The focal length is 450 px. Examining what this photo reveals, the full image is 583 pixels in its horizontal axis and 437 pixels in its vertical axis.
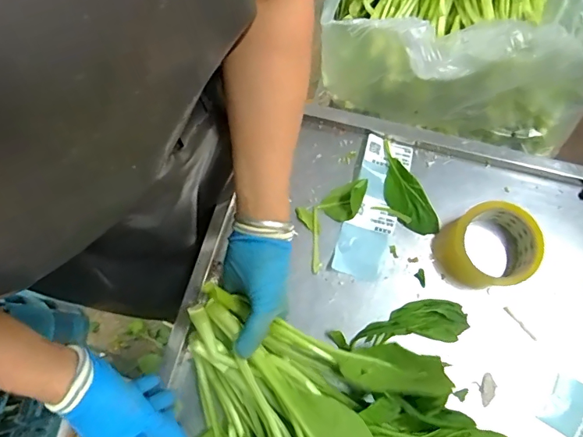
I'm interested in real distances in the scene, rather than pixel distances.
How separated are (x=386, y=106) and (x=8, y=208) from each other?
0.578 meters

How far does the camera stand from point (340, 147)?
593 mm

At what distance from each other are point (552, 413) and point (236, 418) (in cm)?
34.5

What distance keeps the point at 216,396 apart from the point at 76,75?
391 mm

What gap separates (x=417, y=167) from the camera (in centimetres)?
57.7

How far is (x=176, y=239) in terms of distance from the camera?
0.488m

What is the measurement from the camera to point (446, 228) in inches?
21.11

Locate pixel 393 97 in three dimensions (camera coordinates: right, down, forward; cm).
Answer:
(15.4, -18.2, 67.5)

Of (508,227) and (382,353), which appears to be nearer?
(382,353)

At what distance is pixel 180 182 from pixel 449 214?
331 mm

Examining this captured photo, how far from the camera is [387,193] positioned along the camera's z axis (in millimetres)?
566

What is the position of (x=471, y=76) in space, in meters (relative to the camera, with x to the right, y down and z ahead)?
(0.248, -0.196, 0.619)

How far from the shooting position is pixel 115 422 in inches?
15.42

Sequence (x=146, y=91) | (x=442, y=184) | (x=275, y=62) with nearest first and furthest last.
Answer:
(x=146, y=91), (x=275, y=62), (x=442, y=184)

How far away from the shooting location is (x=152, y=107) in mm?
245

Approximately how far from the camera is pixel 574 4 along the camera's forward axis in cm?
62.7

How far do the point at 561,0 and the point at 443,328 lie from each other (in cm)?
47.2

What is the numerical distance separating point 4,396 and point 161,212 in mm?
319

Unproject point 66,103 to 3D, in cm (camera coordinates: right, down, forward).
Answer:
(-10.1, -5.2, 20.3)

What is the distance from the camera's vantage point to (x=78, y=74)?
0.195m

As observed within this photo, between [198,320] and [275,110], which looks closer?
[275,110]

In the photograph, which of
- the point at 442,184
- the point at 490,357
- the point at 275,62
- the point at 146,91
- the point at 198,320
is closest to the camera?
the point at 146,91
